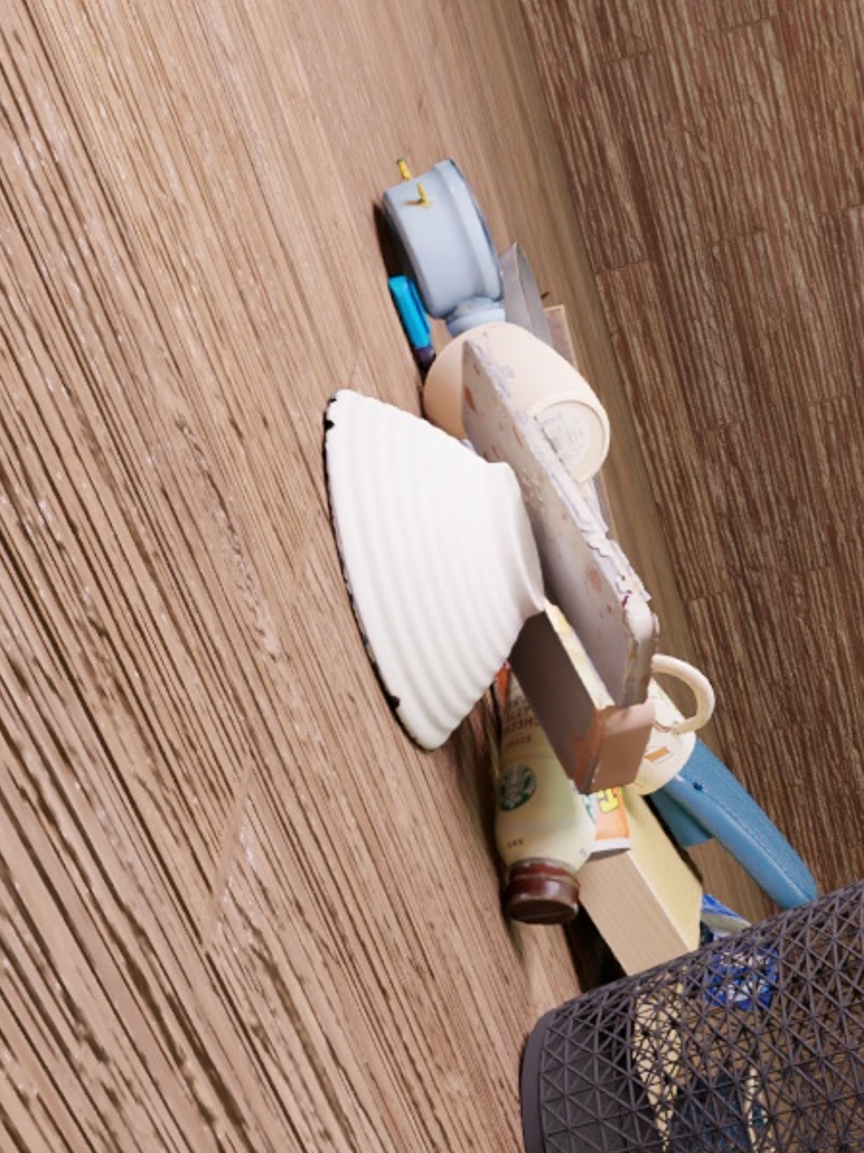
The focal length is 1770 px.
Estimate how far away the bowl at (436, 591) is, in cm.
85.1
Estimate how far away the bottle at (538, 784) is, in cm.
98.0
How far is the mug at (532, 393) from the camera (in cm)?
104.9
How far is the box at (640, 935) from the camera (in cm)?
123.2
